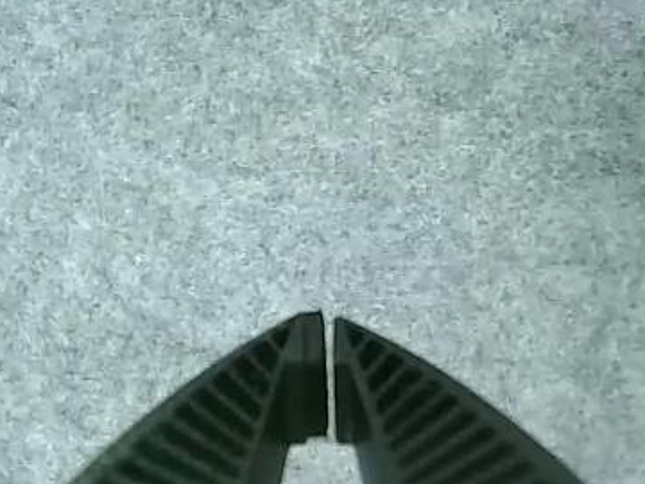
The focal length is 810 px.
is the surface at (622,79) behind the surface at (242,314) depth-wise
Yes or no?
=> No.
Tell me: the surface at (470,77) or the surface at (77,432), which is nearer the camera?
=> surface at (470,77)
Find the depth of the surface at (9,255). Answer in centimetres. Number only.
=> 29.2
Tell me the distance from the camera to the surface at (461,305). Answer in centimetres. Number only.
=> 24.0
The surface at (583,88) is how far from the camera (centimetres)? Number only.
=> 22.2
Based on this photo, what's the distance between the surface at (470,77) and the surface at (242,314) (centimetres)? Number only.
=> 10.4
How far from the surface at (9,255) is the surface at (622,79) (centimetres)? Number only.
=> 21.2
